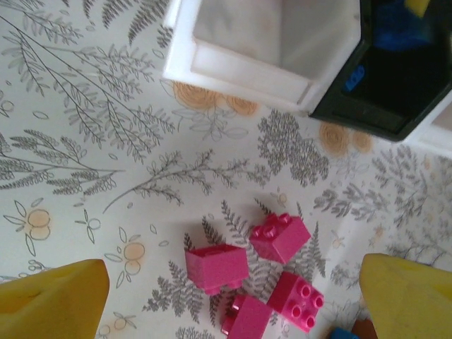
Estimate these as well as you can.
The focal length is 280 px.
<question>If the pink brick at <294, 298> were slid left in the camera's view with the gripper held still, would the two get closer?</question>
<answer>yes</answer>
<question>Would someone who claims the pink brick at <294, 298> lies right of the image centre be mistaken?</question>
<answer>no</answer>
